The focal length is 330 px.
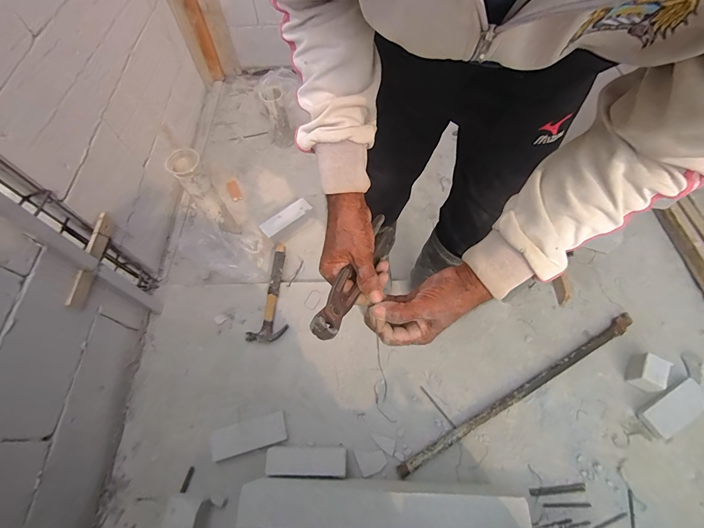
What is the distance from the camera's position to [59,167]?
2.538 feet

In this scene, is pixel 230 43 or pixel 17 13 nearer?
pixel 17 13

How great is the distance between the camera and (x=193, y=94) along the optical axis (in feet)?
4.718

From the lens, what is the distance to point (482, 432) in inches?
36.48

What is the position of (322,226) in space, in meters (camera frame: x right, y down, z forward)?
(-0.115, -0.146, 1.253)

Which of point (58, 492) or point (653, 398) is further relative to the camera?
point (653, 398)

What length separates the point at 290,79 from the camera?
5.158ft

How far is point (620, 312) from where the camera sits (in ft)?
3.428

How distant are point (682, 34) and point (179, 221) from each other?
4.502 feet

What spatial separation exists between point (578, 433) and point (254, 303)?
1039 mm

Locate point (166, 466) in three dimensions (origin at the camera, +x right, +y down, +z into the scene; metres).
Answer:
(-0.504, 0.548, 0.882)

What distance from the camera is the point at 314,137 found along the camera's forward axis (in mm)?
355

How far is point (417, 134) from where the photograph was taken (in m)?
0.582

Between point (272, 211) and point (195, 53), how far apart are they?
86.4 cm

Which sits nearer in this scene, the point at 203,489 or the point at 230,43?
the point at 203,489

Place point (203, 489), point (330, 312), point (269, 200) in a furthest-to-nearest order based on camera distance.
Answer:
1. point (269, 200)
2. point (203, 489)
3. point (330, 312)

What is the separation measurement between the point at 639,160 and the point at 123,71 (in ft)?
4.352

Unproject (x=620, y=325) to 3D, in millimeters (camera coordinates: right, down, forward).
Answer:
(845, 194, 1025)

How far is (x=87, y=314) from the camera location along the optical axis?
0.820 m

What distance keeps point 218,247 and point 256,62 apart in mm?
1050

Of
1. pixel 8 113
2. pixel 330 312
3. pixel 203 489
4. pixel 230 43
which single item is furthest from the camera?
pixel 230 43

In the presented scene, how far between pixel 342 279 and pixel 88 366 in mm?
834

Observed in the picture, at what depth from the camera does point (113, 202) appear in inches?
36.89
